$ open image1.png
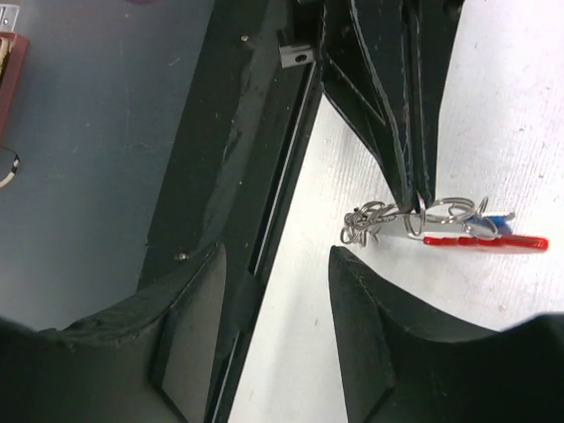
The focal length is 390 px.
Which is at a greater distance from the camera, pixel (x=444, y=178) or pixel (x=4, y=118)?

Pixel (x=4, y=118).

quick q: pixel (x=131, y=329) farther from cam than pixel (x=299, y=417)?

No.

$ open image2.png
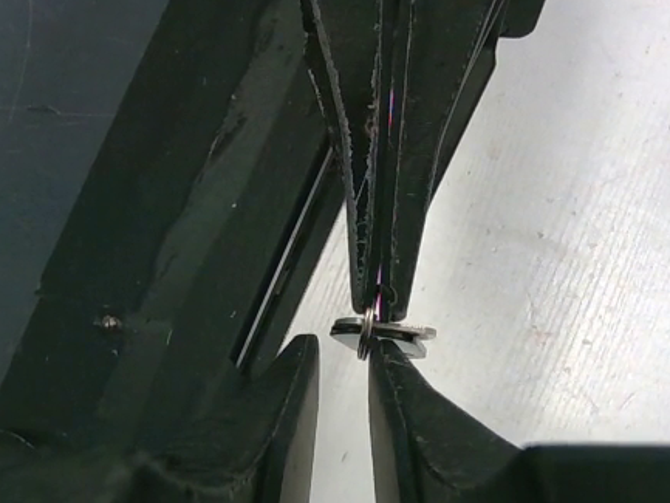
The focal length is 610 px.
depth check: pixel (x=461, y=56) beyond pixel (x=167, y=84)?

No.

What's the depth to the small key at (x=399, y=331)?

0.138 metres.

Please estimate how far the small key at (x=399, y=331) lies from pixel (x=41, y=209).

0.320 metres.

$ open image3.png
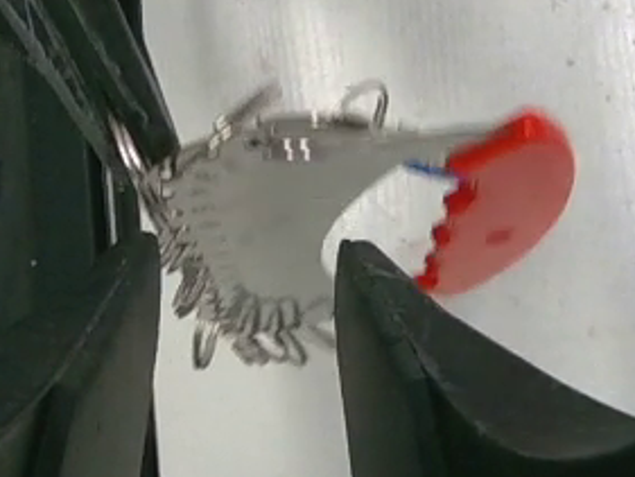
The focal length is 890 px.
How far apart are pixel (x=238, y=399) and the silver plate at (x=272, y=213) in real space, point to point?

0.257 metres.

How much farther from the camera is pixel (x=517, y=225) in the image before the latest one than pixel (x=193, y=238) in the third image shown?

0.169 metres.

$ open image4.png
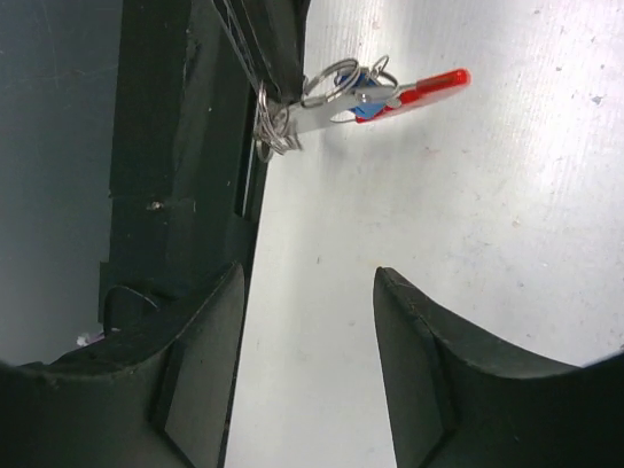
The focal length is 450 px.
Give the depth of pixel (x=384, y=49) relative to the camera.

0.324 metres.

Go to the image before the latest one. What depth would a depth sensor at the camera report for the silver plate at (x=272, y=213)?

0.160 metres.

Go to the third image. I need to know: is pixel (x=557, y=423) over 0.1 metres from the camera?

No.

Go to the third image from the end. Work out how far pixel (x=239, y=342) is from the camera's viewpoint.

0.347 metres.

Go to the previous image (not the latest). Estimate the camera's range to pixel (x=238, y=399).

0.404 metres.

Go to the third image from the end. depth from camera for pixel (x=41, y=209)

0.386 metres.

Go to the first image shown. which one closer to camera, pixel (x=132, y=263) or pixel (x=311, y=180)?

Pixel (x=311, y=180).

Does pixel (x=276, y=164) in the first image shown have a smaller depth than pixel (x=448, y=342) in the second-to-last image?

No.

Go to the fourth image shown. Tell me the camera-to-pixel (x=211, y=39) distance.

0.367 metres.

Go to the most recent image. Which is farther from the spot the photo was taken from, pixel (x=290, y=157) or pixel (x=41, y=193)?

Pixel (x=41, y=193).

